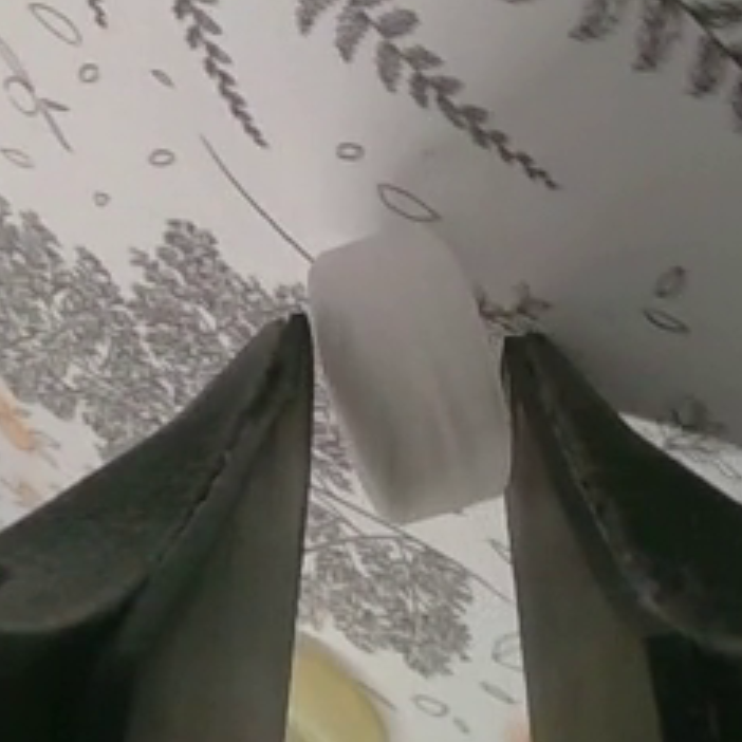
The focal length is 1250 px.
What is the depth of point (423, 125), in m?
0.139
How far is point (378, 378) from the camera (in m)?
0.140
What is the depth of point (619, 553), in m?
0.081
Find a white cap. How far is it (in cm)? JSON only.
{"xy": [410, 350], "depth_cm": 14.1}
